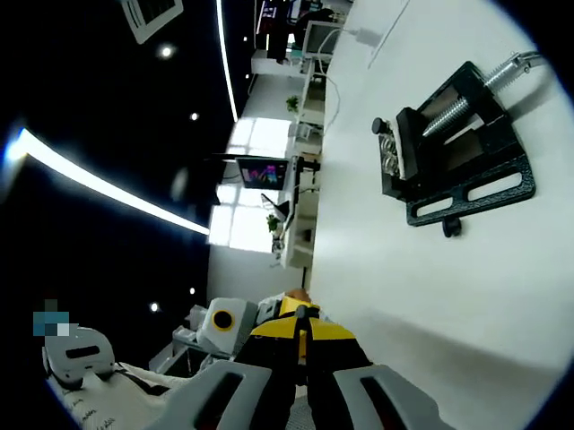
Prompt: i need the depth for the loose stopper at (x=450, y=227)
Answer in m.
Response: The camera is 0.12 m from the loose stopper at (x=450, y=227).

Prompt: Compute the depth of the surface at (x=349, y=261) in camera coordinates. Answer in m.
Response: I'd say 0.36 m.

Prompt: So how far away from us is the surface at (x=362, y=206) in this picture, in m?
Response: It's about 0.33 m away.

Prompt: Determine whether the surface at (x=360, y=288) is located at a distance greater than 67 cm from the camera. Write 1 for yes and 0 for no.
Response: 0

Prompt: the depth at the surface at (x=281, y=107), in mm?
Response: 4478 mm, roughly.

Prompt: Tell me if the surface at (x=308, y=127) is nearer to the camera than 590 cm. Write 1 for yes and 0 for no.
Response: 1

